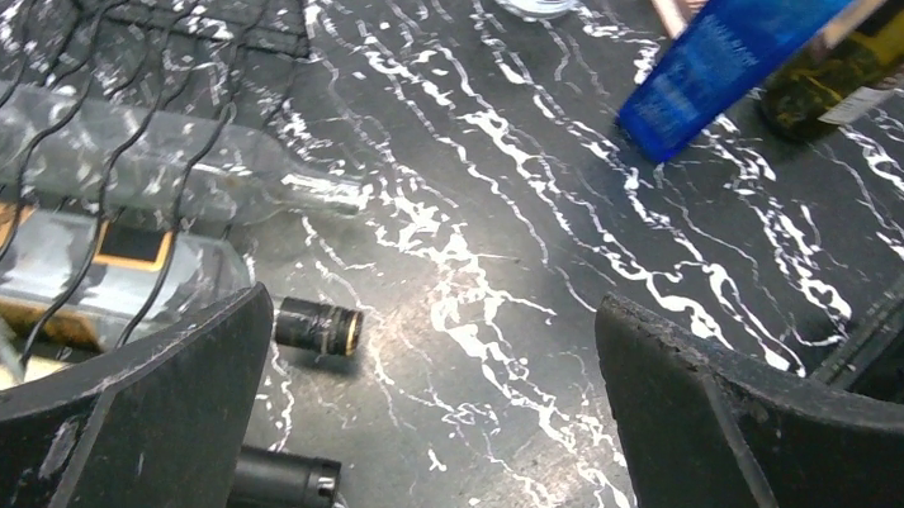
To increase the gap between the wine bottle near [841, 77] and the dark bottle cap near [318, 326] by moving only the wine bottle near [841, 77], do I sweep it left or right in the image?
A. right B. left
A.
Cropping steadily from the left border, which object starts losing pixels first: the wine bottle near [841, 77] or the dark bottle cap near [318, 326]?
A. the dark bottle cap B. the wine bottle
A.
